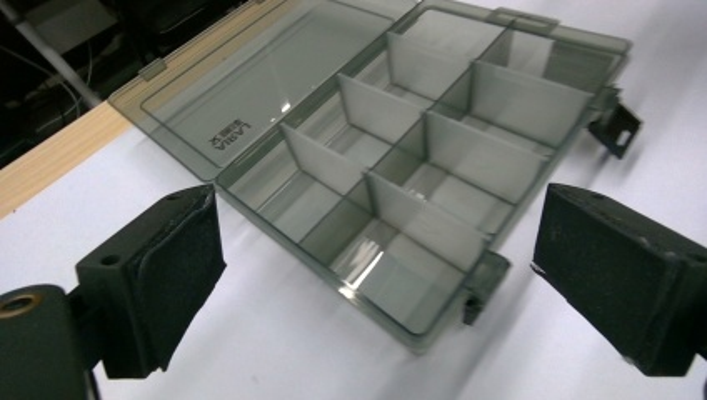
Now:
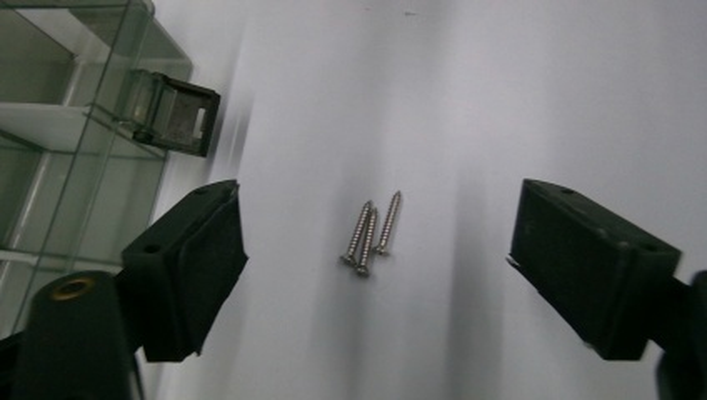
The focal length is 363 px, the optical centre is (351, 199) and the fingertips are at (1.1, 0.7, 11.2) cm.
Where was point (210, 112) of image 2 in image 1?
[631, 133]
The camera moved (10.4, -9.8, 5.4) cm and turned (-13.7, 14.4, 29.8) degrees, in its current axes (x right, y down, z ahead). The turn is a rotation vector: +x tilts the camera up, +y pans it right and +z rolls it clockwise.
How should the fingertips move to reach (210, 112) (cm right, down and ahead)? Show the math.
Match in image 1: (631, 133)
Lens distortion: small
With the camera's turn undone = (631, 133) rotated by (13.7, -14.4, -29.8) degrees = (446, -53)
Parallax in x = 446 - 210 = 236 px
Pixels from centre = 446 - 351 = 95 px
Depth = (focal length * move right - pixels from centre * move ahead) / parallax = (363 * 10.4 - 95 * 5.4) / 236 = (3775.2 - 513) / 236 = 3262.2 / 236 = 13.8 cm
Right of the camera = (x - centre x) * depth / focal length = (210 - 351) * 13.8 / 363 = -5.4 cm
Down from the camera = (y - centre y) * depth / focal length = (112 - 199) * 13.8 / 363 = -3.3 cm
From the fingertips = (right, down, depth) - fingertips = (-5.4, -3.3, 13.8) - (1.1, 0.7, 11.2) = (-6.5, -4.0, 2.6) cm
Would the fingertips close on that exact spot? no
